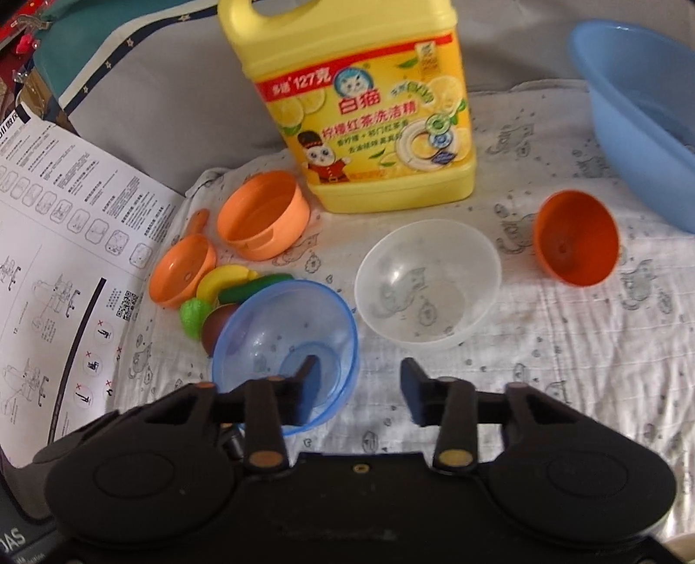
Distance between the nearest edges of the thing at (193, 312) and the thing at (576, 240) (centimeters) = 26.3
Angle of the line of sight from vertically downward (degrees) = 36
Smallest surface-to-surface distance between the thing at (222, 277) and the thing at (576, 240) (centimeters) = 22.6
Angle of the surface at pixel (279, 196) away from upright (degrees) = 45
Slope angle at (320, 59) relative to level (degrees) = 87
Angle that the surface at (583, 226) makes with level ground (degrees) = 51
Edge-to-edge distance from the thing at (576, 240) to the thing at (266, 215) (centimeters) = 19.3
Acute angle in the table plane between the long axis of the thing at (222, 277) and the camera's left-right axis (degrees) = 25
